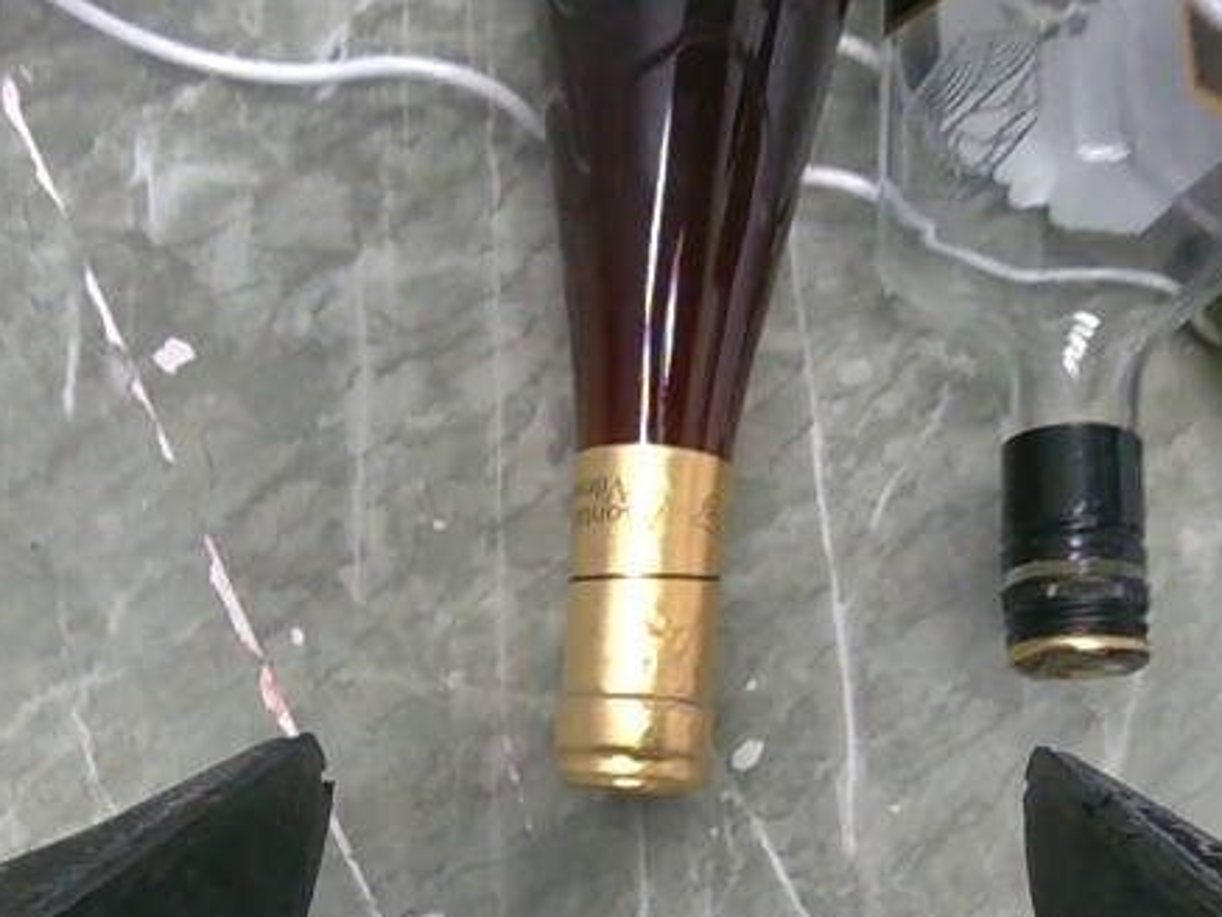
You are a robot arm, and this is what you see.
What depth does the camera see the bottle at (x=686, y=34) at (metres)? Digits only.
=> 0.228
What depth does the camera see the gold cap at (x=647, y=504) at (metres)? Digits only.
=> 0.221
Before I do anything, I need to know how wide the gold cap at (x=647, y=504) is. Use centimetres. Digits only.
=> 2.6
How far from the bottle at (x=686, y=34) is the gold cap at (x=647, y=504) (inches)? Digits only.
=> 3.6
